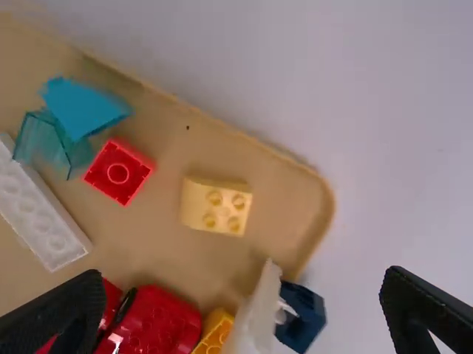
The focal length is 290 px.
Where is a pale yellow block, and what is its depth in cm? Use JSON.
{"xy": [216, 207], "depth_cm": 19.8}
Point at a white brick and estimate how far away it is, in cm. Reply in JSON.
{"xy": [41, 214], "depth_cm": 19.7}
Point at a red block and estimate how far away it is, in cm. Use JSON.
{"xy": [120, 172], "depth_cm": 18.4}
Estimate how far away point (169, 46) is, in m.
0.187
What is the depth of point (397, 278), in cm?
8.6
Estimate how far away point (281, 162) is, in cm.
21.1
